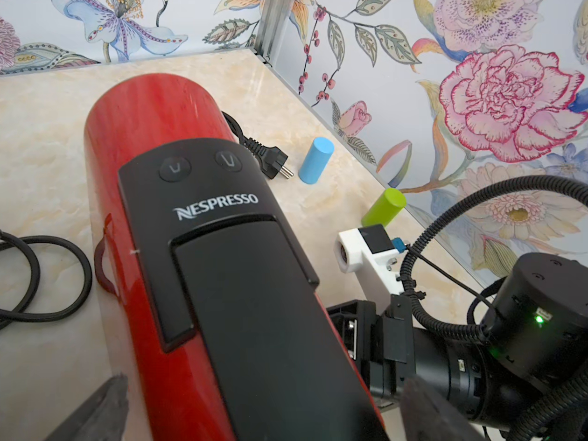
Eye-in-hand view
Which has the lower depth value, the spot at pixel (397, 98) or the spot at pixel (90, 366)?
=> The spot at pixel (90, 366)
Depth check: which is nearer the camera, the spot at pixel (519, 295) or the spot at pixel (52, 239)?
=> The spot at pixel (519, 295)
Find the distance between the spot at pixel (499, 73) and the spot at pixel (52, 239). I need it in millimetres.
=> 540 mm
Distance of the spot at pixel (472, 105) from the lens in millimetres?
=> 454 mm
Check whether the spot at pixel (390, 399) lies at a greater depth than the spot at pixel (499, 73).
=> Nope
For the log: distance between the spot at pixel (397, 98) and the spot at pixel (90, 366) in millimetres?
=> 522 mm
